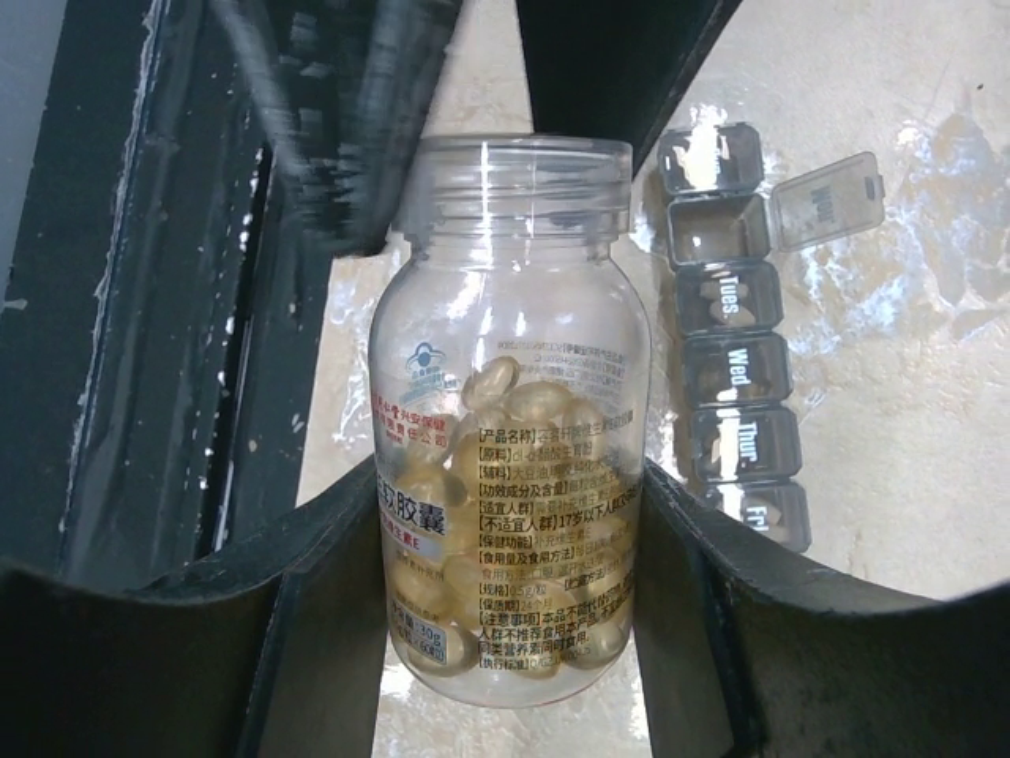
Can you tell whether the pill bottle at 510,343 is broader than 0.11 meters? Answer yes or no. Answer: no
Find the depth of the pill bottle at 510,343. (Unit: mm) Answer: The range from the camera to the pill bottle at 510,343 is 94 millimeters.
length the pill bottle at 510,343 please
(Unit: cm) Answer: At full length, the pill bottle at 510,343 measures close to 9.3 centimeters.
